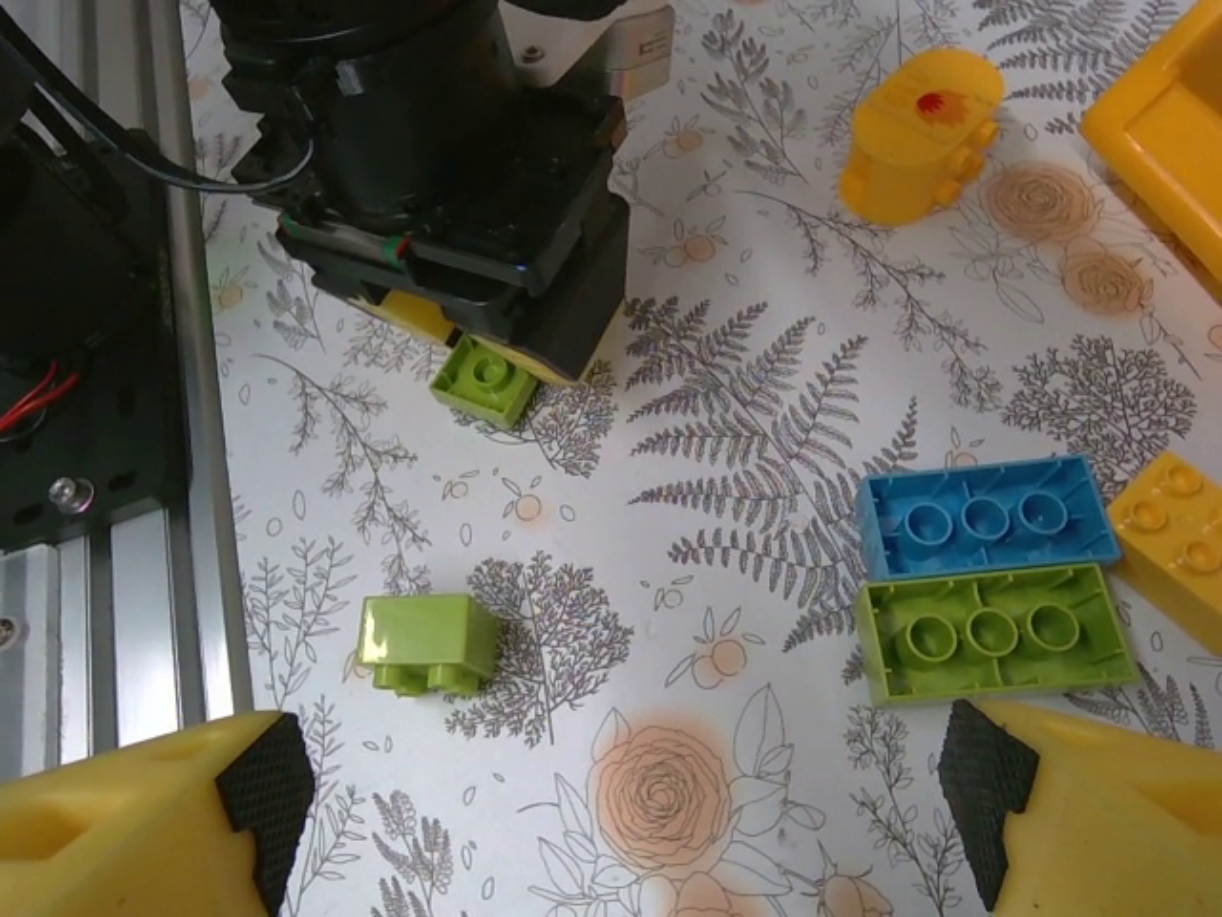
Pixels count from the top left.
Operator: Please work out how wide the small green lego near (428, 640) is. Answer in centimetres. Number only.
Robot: 2.7
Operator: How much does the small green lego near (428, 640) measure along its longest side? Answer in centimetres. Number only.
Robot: 4.2
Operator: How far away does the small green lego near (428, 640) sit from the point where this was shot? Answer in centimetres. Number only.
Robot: 20.5
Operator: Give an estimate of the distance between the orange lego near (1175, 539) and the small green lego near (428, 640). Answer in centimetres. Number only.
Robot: 20.9
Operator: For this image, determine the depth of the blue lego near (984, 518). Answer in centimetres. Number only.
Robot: 21.4
